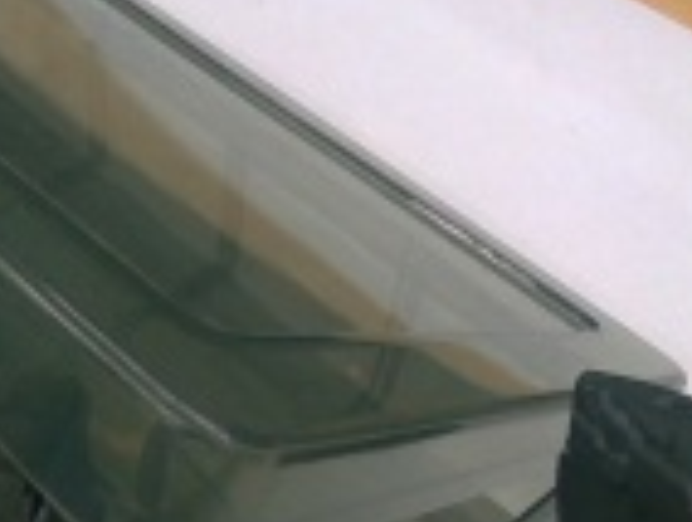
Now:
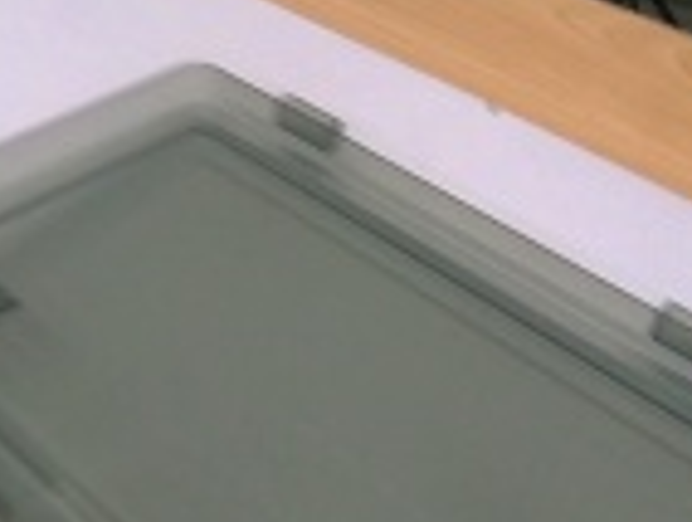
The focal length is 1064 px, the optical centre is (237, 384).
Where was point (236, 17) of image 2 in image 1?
out of view
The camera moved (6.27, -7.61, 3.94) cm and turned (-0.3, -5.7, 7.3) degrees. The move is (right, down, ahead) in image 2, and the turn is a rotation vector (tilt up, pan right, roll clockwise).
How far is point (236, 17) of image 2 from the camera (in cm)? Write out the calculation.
In image 1: out of view, so can't triangulate
Depth by eye ~ 34.9 cm
